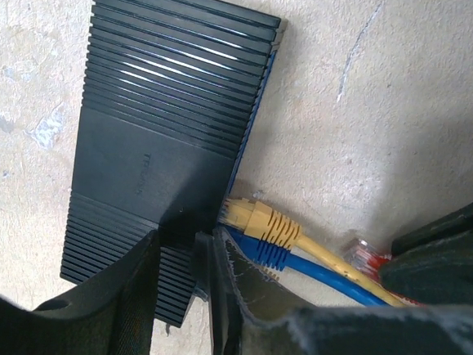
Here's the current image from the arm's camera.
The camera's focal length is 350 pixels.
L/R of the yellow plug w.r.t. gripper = right
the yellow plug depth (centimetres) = 14.6
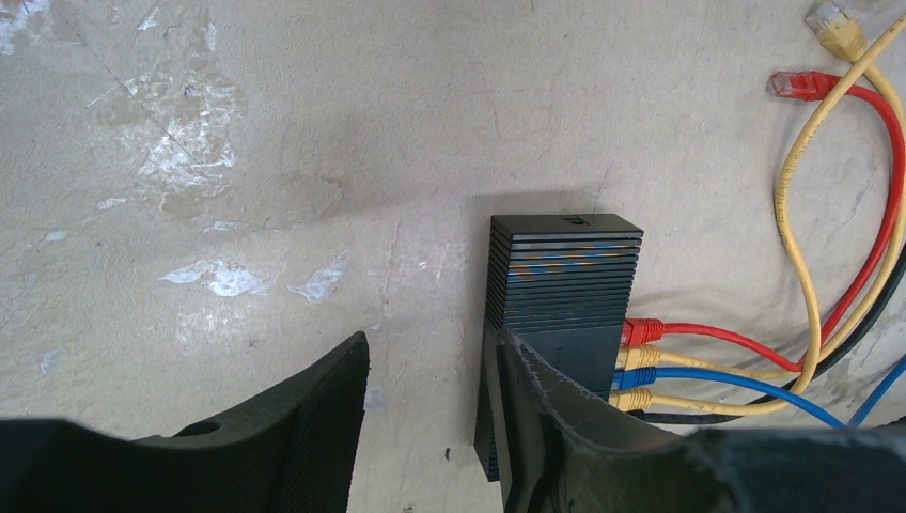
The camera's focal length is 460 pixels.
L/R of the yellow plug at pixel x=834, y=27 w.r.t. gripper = right
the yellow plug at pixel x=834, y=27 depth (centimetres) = 24.0
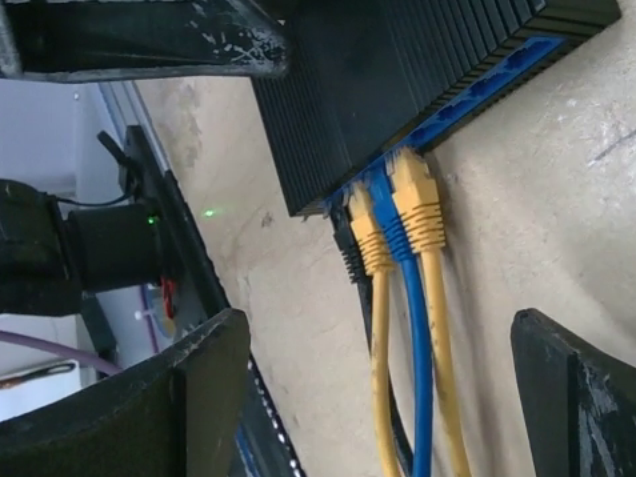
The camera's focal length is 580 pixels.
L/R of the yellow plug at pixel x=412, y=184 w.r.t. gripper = right
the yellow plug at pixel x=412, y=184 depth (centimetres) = 18.6
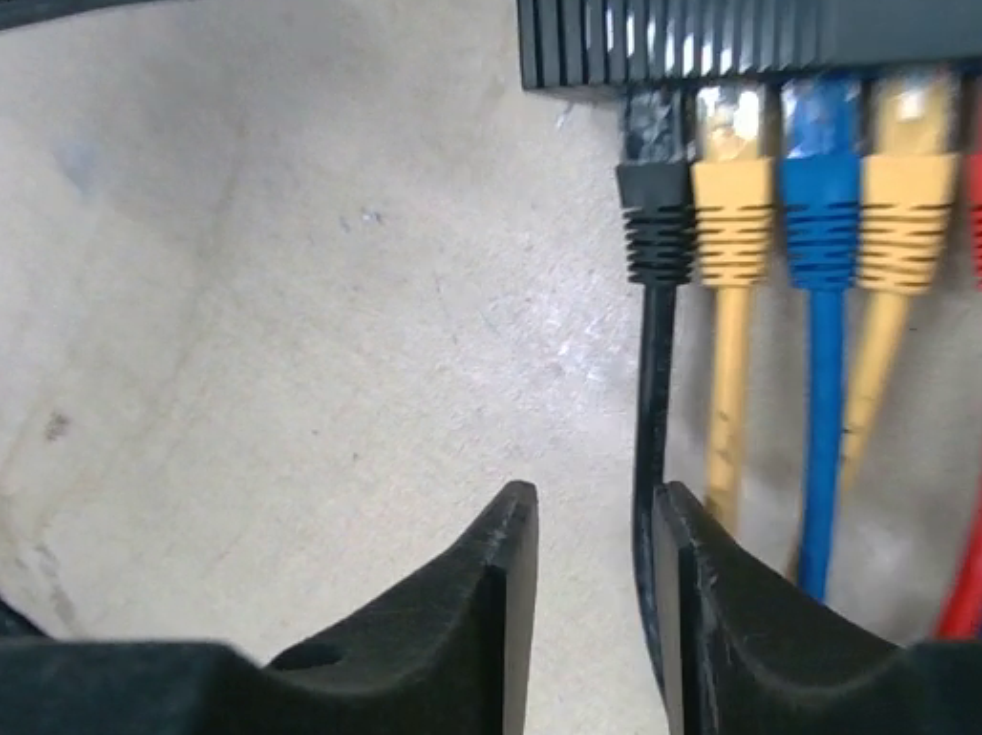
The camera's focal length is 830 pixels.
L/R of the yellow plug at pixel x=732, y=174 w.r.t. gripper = right
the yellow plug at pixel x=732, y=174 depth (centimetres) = 13.4
